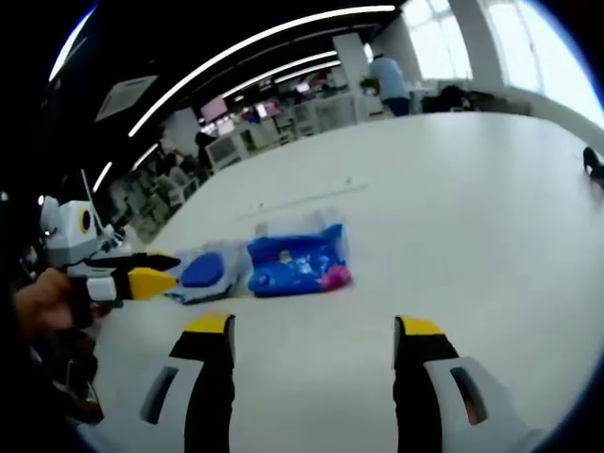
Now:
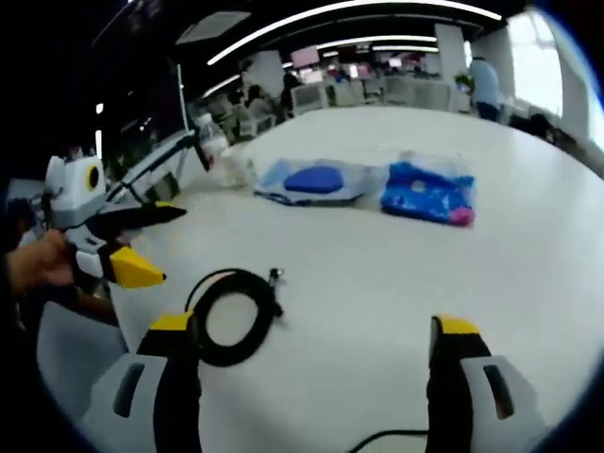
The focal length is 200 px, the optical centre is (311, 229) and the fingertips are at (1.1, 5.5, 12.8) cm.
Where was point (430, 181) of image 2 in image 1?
[297, 245]
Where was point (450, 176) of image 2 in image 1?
[317, 231]
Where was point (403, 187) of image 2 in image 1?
[270, 262]
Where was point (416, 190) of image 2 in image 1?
[284, 261]
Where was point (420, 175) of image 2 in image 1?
[282, 243]
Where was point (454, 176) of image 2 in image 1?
[321, 230]
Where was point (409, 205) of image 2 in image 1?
[275, 283]
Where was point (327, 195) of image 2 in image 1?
[211, 288]
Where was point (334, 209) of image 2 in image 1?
[220, 302]
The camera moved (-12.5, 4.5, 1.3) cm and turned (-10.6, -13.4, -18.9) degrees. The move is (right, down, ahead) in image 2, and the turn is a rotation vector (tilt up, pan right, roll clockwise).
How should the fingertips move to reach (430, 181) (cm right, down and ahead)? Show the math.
In image 1: (297, 245)
Lens distortion: too large to triangulate
Depth ~ 23.7 cm
Right of the camera ~ 16.6 cm
Down from the camera ~ -6.7 cm
Offset = (right, down, depth) - fingertips = (16.6, -6.7, 23.7) - (1.1, 5.5, 12.8) = (15.5, -12.2, 10.9) cm
Would closing now pinch that exact spot? no
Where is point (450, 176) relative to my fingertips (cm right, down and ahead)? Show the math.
In image 1: (317, 231)
Lens distortion: too large to triangulate
Depth ~ 22.3 cm
Right of the camera ~ 19.5 cm
Down from the camera ~ -7.5 cm
Offset = (right, down, depth) - fingertips = (19.5, -7.5, 22.3) - (1.1, 5.5, 12.8) = (18.4, -13.0, 9.5) cm
Would closing now pinch that exact spot? no
